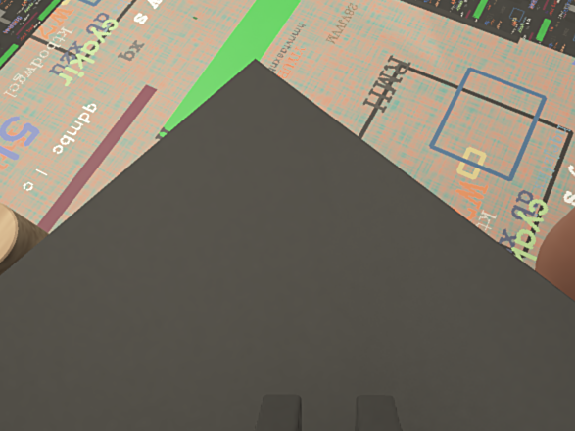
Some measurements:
The estimated depth of the box at (288, 305) from the camera is 15.4 cm.
From the viewpoint of this photo, the spot at pixel (466, 42) is 28.2 cm away.
The distance between the camera and the spot at pixel (548, 35) comes out to 133.4 cm.
